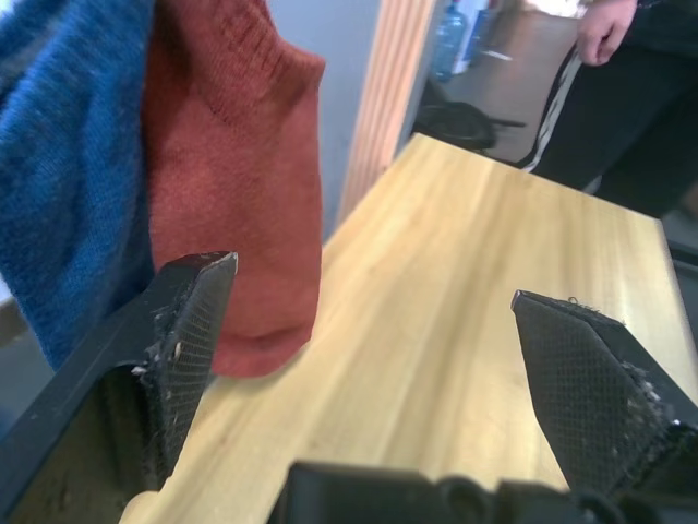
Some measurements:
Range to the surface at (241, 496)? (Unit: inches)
Somewhere near 9.3 in.
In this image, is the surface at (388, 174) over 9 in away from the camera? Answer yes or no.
Yes.
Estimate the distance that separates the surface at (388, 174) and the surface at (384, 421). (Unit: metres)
~0.318 m
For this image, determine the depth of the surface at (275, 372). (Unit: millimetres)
Depth: 298 mm.
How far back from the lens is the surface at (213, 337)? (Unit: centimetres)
Around 8.8 cm.
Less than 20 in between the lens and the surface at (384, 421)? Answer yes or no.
Yes.
